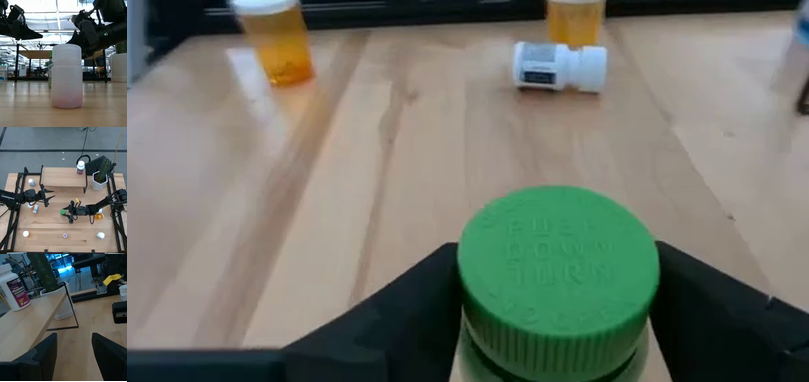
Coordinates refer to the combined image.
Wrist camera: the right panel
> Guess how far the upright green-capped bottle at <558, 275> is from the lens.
It's roughly 8.8 centimetres from the lens.
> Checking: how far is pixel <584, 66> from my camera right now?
About 31.5 centimetres.
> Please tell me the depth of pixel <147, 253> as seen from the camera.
Looks like 24.0 centimetres.
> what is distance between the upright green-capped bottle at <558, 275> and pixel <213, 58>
Best guess: 44.6 centimetres.
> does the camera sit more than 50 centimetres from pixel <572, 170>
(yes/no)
No
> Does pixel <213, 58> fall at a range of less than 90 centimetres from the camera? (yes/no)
Yes
